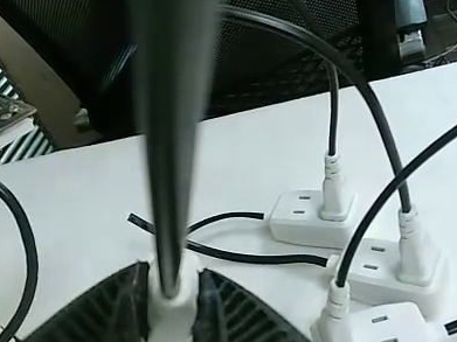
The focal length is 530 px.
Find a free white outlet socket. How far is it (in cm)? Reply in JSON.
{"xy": [295, 222], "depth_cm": 30.8}
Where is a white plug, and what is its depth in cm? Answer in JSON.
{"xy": [403, 271], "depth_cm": 25.0}
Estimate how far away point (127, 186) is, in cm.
43.0
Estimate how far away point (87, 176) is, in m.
0.466
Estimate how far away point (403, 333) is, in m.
0.236
